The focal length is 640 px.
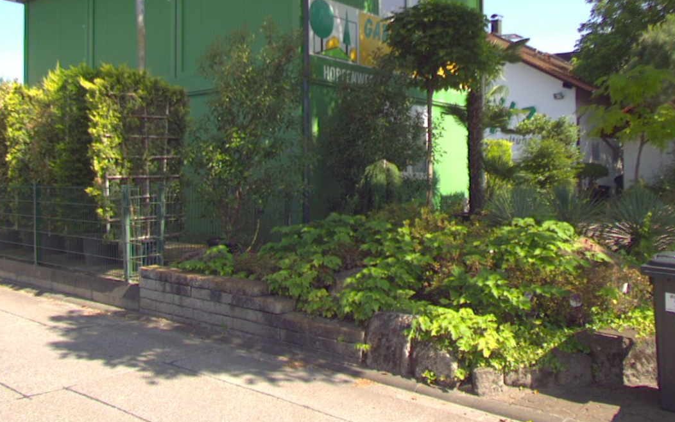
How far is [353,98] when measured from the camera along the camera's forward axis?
899cm

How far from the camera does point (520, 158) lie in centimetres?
1347

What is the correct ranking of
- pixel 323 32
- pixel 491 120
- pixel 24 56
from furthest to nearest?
pixel 24 56 > pixel 491 120 > pixel 323 32

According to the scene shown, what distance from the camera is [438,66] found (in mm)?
10111

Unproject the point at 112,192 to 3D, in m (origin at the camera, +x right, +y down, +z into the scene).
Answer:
(-2.69, -0.21, 7.49)

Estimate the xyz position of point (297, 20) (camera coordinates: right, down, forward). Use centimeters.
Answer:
(-60, -278, 943)

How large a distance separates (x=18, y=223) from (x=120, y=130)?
284 centimetres

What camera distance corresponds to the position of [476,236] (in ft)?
20.9

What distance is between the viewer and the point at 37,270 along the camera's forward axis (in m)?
8.45

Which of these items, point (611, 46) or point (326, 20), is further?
point (611, 46)

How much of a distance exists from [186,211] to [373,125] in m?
2.82

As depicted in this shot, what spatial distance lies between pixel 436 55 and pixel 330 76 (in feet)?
5.38

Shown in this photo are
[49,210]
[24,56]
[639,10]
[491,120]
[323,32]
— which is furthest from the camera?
[639,10]

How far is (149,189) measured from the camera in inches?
313

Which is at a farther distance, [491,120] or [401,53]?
[491,120]

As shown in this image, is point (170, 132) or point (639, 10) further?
point (639, 10)

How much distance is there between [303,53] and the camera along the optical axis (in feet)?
25.6

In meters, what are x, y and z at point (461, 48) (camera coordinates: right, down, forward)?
(1.85, -2.38, 9.59)

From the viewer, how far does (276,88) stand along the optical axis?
7.67 m

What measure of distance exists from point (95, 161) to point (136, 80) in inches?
45.6

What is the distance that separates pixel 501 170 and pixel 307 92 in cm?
434

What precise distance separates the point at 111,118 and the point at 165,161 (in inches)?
37.6

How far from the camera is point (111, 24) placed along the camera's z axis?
12.5 metres
